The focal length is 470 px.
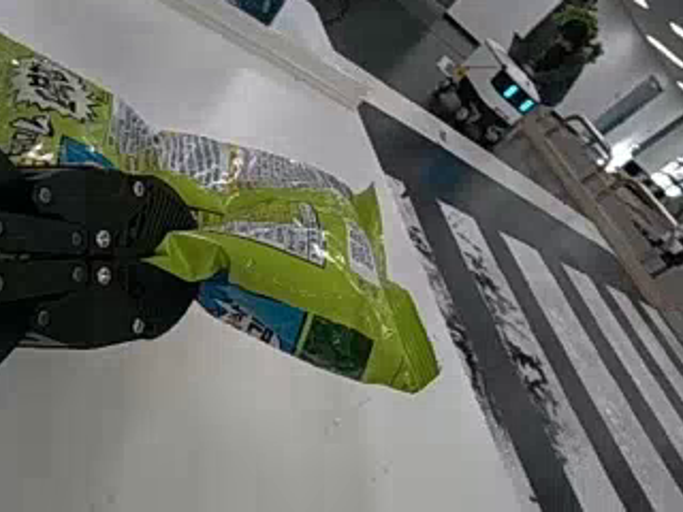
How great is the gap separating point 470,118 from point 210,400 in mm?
4654

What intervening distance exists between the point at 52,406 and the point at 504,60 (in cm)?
471.0

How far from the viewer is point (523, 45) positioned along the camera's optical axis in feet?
14.963

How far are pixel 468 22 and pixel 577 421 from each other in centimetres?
610.4

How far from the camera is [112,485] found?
24.7cm

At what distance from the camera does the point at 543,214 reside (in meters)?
4.662

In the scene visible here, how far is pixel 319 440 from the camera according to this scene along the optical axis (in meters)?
0.348

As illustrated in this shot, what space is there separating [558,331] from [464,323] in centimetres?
109.1

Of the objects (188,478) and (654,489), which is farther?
(654,489)

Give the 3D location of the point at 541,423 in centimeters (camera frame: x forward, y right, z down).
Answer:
(213.7, 92.1, 77.5)

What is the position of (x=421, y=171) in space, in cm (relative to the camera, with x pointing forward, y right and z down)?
(312.3, 53.8, -56.9)

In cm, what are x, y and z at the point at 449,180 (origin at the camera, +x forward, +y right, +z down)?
(339.5, 78.8, -55.6)

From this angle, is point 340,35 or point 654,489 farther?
point 340,35

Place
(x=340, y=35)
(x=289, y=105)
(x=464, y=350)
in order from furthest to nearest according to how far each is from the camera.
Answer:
1. (x=340, y=35)
2. (x=464, y=350)
3. (x=289, y=105)

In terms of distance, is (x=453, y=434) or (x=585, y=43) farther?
(x=585, y=43)

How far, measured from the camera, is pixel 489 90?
4328mm

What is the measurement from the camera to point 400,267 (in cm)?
58.3

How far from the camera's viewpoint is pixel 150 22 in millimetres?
560

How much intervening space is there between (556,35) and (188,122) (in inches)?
192.70

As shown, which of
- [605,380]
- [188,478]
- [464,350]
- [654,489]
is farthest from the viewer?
[605,380]

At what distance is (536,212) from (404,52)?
227.7 cm

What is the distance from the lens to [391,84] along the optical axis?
4036mm

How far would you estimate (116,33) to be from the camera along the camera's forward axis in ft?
1.653
